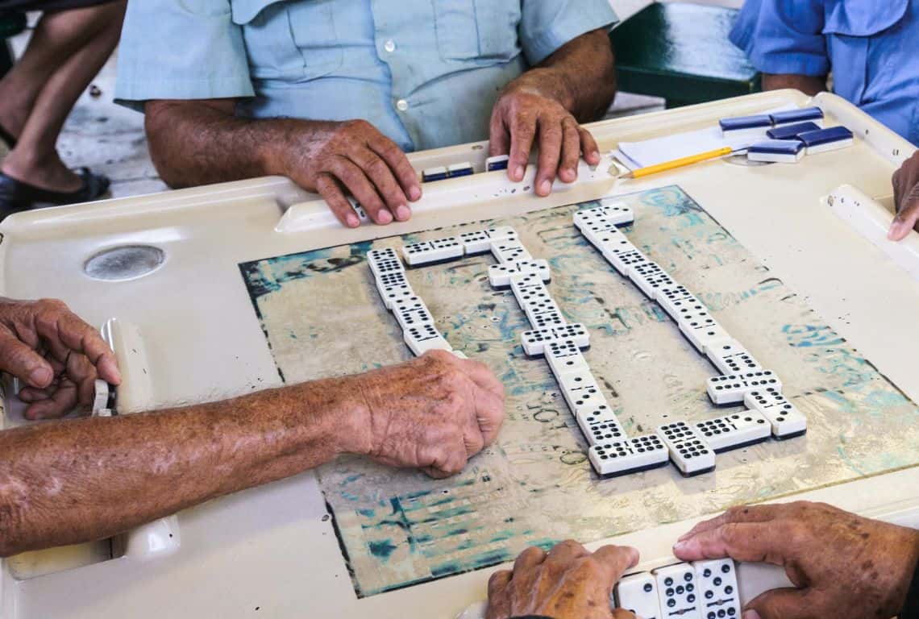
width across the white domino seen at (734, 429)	0.1 feet
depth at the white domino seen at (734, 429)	4.0 feet
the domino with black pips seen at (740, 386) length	0.2 feet
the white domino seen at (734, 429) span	0.2 feet
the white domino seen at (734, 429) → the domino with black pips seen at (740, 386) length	0.2 feet
